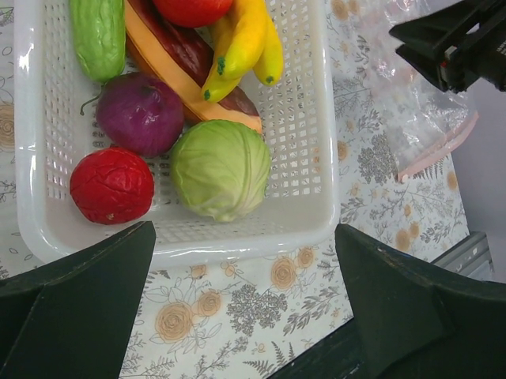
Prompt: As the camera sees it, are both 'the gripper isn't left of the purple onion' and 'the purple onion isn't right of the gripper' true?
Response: yes

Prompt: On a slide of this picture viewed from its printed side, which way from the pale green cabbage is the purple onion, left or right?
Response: left

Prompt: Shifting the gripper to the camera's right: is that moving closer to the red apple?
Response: no

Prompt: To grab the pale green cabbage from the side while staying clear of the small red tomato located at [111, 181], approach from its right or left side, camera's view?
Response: right

